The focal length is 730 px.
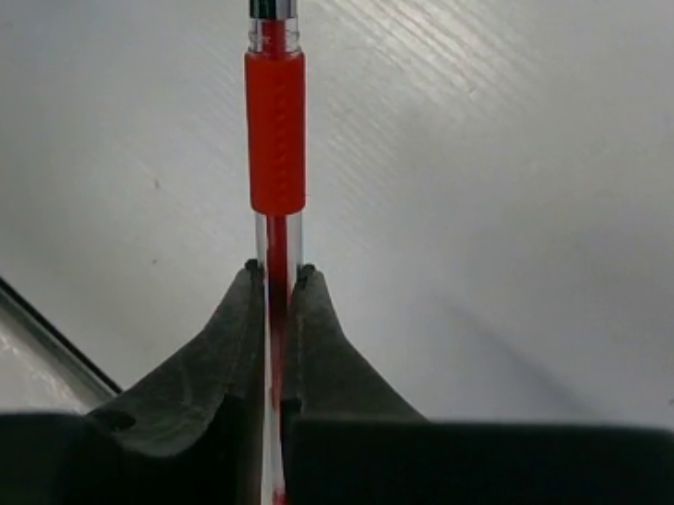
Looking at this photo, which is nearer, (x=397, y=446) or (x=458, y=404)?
(x=397, y=446)

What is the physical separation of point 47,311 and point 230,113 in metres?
0.115

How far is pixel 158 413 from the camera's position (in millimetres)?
78

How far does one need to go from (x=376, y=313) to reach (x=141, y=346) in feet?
0.317

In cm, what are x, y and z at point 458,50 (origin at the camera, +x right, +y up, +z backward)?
(4.2, 7.0, -24.9)

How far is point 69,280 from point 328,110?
12.8 centimetres

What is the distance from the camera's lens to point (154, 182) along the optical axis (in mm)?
281

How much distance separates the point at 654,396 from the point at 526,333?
0.046 meters

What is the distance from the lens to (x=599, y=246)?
9.76 inches

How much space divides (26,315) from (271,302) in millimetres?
209

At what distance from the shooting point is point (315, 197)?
26.7 centimetres

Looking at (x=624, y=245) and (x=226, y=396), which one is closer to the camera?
(x=226, y=396)

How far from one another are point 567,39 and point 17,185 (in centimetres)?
22.1

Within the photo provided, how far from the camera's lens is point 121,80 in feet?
0.914

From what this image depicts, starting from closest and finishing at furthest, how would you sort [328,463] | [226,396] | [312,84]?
[328,463]
[226,396]
[312,84]

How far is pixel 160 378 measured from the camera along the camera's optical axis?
0.298ft

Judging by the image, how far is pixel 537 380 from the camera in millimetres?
259

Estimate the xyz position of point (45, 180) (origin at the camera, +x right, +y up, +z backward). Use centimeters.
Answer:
(-12.0, 3.0, -29.2)

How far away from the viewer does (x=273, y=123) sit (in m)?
0.124

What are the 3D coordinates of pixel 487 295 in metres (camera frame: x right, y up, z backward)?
(0.053, -0.014, -0.259)

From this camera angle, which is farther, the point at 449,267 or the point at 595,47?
the point at 449,267

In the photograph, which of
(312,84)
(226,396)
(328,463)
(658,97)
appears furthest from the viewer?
(312,84)

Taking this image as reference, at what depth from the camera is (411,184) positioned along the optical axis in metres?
0.259
